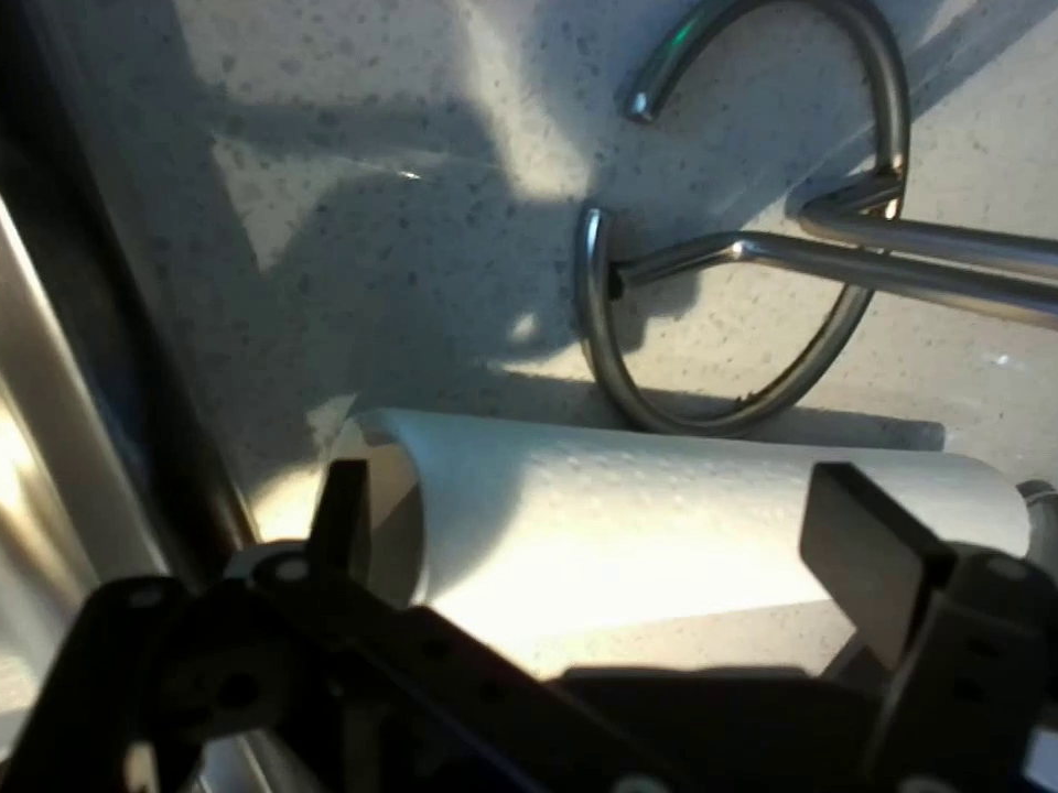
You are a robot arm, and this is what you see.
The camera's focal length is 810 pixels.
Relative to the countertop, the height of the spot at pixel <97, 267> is 33 millimetres.
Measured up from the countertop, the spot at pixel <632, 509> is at 42 millimetres.
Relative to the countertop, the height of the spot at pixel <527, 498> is 38 millimetres.
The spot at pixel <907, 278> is 58 millimetres above the countertop.
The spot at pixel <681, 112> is 0 millimetres above the countertop.
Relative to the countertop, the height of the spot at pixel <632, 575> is 47 millimetres.
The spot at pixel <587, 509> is 41 millimetres above the countertop.
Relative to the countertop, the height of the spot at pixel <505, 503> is 38 millimetres.
